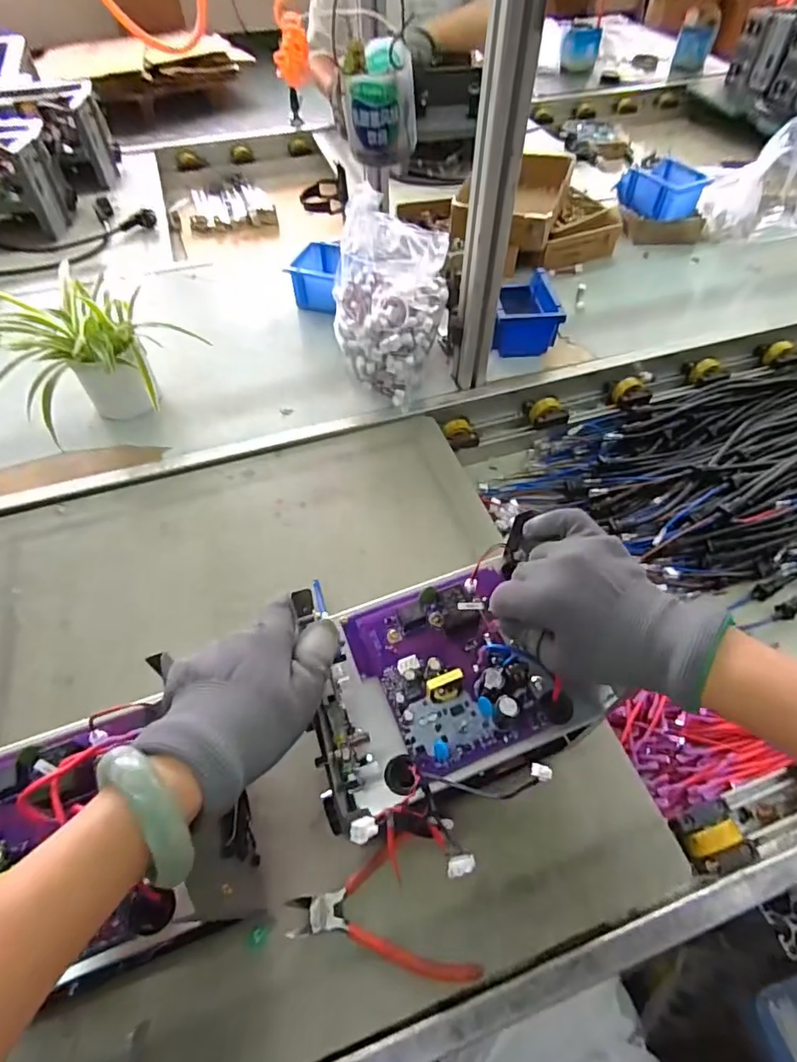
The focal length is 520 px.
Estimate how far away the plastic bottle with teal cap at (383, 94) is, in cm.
46.2
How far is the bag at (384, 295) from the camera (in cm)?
72.7
